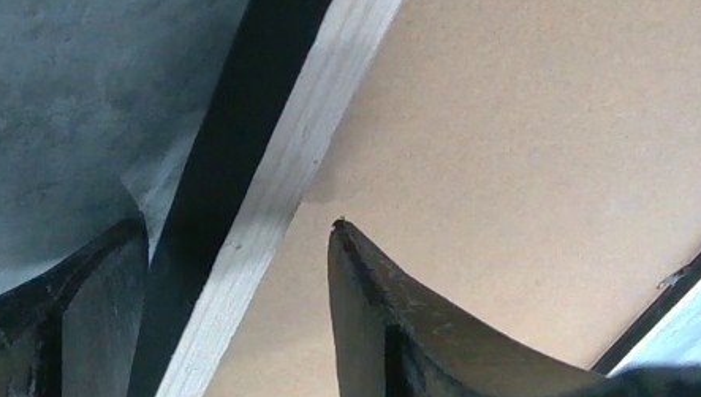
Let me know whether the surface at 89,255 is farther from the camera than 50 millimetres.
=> yep
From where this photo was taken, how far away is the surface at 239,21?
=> 124 millimetres
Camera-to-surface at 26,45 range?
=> 102 millimetres
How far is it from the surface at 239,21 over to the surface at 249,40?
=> 4 millimetres
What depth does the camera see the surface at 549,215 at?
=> 249 millimetres
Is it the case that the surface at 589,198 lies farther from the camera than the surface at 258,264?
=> yep
